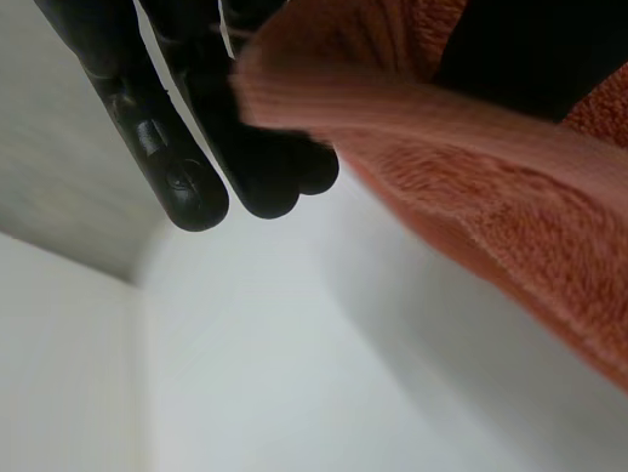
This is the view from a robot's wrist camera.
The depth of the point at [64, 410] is 17.4 inches.
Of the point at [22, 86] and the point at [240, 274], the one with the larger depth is the point at [22, 86].
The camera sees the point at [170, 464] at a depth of 14.7 inches.
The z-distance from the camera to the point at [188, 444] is 14.4 inches.
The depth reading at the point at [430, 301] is 9.1 inches.
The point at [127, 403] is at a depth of 19.2 inches.
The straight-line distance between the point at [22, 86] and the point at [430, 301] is 21.6 inches.
